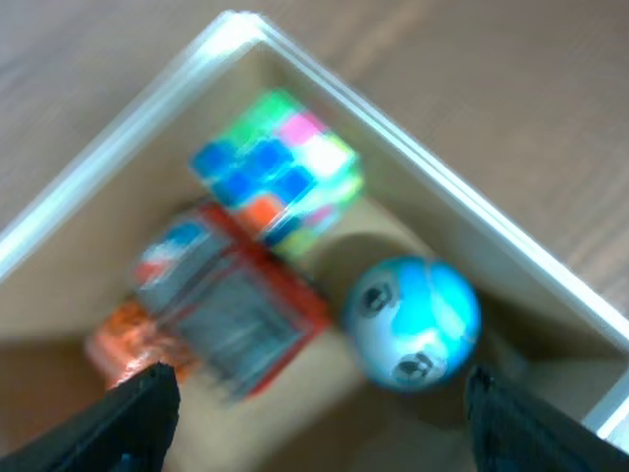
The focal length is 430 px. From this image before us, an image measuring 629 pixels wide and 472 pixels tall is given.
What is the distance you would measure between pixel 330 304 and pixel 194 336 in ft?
0.276

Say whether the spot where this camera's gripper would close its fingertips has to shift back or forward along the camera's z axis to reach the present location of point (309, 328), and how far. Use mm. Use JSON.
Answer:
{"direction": "forward", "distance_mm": 68}

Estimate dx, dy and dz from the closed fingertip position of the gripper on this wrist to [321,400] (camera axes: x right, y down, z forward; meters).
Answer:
(0.004, 0.050, 0.122)

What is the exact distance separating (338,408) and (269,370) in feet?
0.246

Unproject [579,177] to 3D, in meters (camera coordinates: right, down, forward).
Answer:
(0.139, -0.031, 0.221)

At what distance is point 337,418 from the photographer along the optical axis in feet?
0.704

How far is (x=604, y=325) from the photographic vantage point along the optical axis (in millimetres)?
118

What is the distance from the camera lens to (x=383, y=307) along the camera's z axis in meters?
0.167

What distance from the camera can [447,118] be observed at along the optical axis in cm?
24.1

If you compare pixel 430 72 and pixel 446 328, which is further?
pixel 430 72

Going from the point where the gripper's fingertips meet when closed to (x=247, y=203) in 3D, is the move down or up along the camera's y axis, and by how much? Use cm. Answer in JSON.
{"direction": "up", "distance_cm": 4.8}

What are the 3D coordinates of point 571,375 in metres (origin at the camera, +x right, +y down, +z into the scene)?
(0.094, 0.051, 0.153)

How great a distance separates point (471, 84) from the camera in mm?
243

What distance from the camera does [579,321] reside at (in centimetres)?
12.9

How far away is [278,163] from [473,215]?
0.085 m

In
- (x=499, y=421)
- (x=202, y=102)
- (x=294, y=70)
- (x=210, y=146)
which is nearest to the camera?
(x=499, y=421)

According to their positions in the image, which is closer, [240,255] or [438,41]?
[240,255]

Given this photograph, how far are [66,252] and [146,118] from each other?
0.069 m

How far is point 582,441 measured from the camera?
0.203 feet

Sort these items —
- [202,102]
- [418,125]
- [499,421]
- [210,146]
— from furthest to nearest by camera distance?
[418,125], [210,146], [202,102], [499,421]

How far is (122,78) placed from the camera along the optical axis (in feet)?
0.940

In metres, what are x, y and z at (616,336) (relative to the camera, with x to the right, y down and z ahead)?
(0.085, 0.028, 0.118)

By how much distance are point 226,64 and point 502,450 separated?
151mm

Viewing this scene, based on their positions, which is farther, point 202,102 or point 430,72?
point 430,72

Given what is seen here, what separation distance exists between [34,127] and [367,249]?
24.3 centimetres

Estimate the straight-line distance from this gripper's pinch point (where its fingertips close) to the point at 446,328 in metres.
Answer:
0.083

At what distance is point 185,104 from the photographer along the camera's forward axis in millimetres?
168
